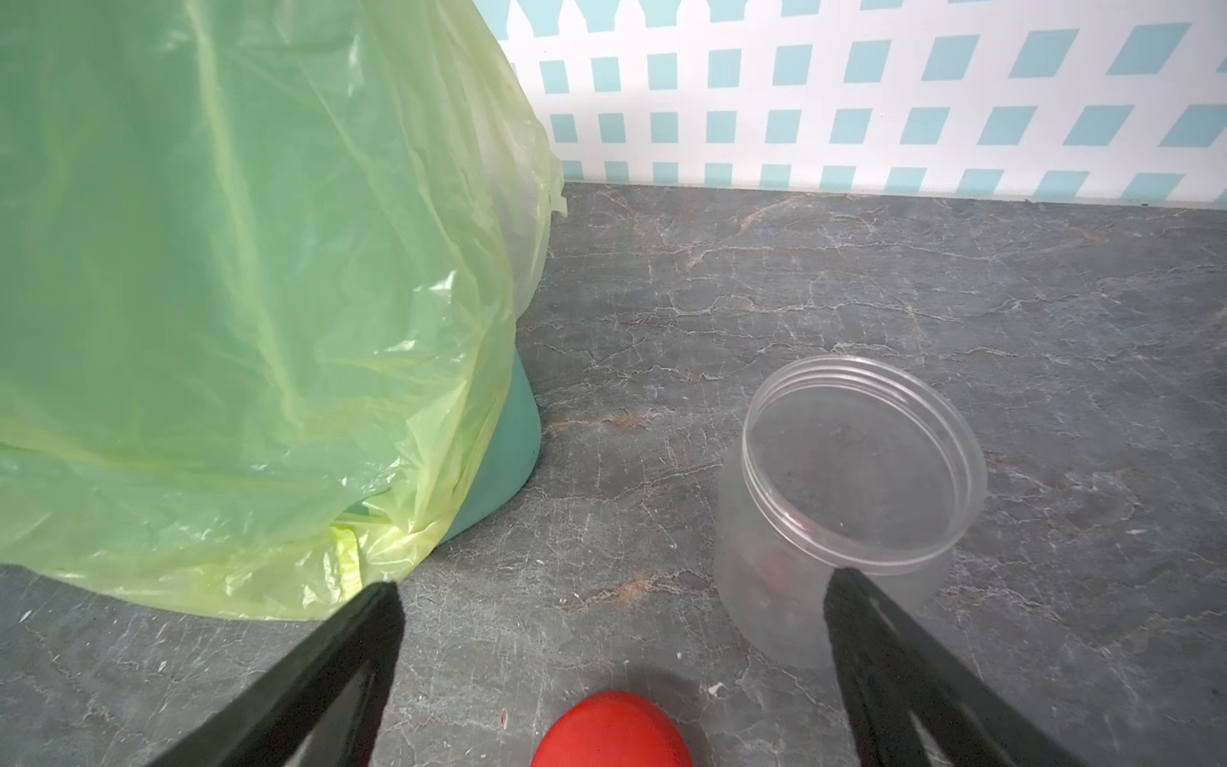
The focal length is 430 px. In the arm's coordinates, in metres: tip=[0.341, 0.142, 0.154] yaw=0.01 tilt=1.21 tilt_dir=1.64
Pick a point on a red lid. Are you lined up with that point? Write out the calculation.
Red lid: pixel (615, 730)
Spot straight below the gripper: (649, 703)
Offset right in the picture ≈ -0.012 m
Offset up in the picture ≈ -0.010 m
Picture right, in the arm's axes = (cos(yaw), sin(yaw)) = (cos(0.01), sin(0.01)) = (1.000, 0.010)
Picture up, in the arm's axes = (-sin(yaw), cos(yaw)) = (-0.010, 1.000)
Move = offset right × picture right + offset up × picture up = -0.012 × (1.000, 0.010) + (-0.010) × (-0.010, 1.000) = (-0.012, -0.010) m
Goal = tip + move = (0.341, 0.142) + (-0.012, -0.010) = (0.329, 0.132) m
Distance to move = √((-0.012)² + (-0.010)²) = 0.016 m
Lined up (within 0.02 m)? 0.016 < 0.02, so yes
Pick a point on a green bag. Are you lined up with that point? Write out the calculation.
Green bag: pixel (283, 182)
Spot straight below the gripper: (649, 703)
Offset right in the picture ≈ -0.067 m
Offset up in the picture ≈ 0.072 m
Picture right, in the arm's axes = (cos(yaw), sin(yaw)) = (cos(0.01), sin(0.01)) = (1.000, 0.010)
Picture up, in the arm's axes = (-sin(yaw), cos(yaw)) = (-0.010, 1.000)
Move = offset right × picture right + offset up × picture up = -0.067 × (1.000, 0.010) + 0.072 × (-0.010, 1.000) = (-0.068, 0.071) m
Goal = tip + move = (0.341, 0.142) + (-0.068, 0.071) = (0.273, 0.213) m
Distance to move = √((-0.068)² + 0.071²) = 0.098 m
Lined up (within 0.02 m)? 0.098 ≥ 0.02, so no
